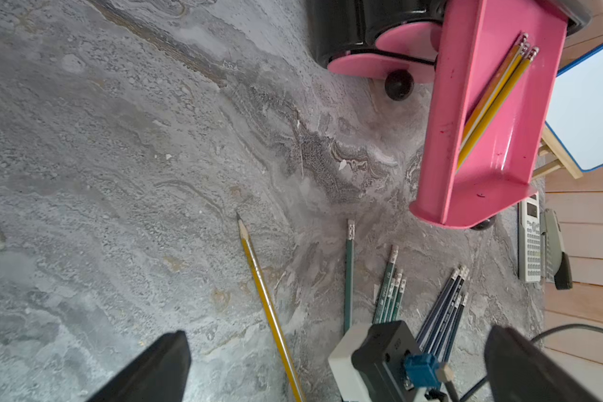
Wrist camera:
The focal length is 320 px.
lateral correction for the teal pencil at (391, 264)	Right
lateral correction for the yellow pencil at (242, 230)	Left
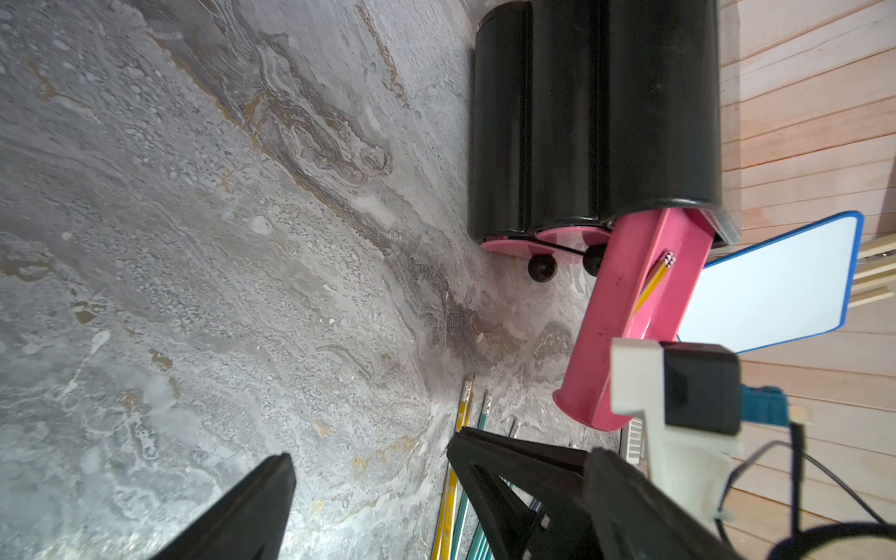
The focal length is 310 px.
lateral correction for the yellow pencil at (462, 411)	Right
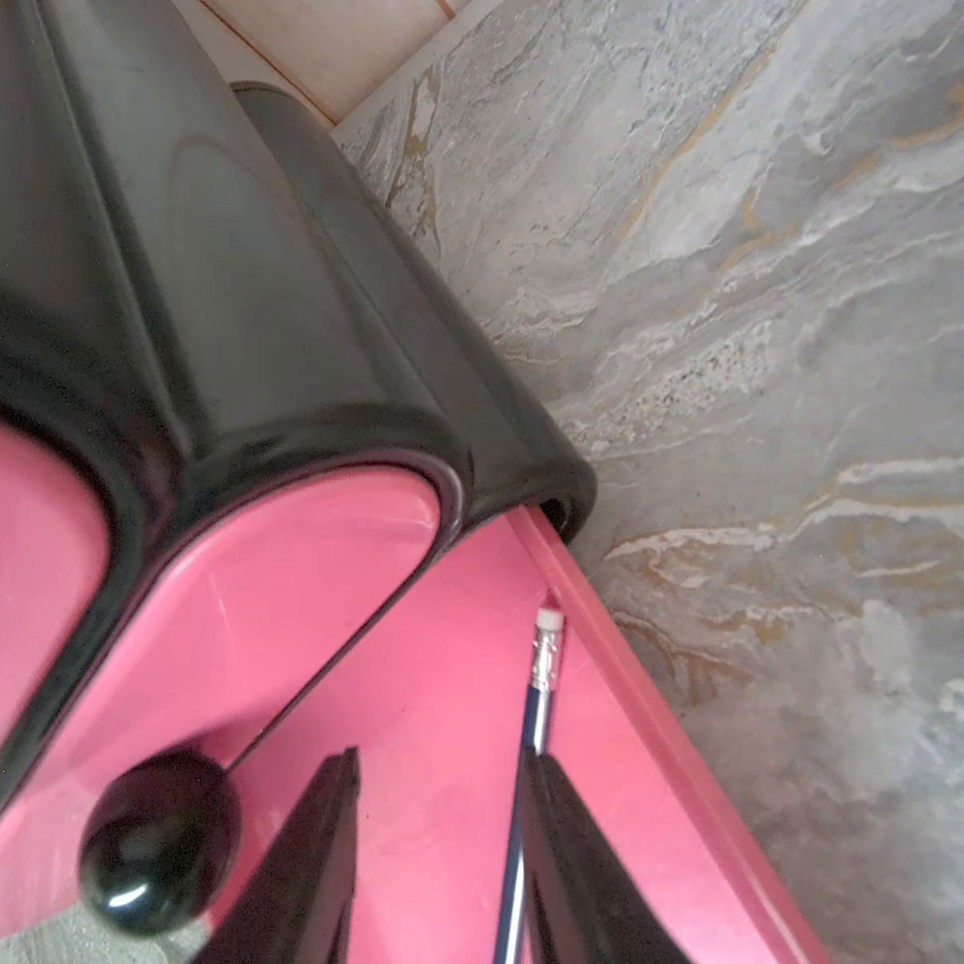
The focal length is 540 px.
lateral correction for the round black knob at (161, 838)	Left
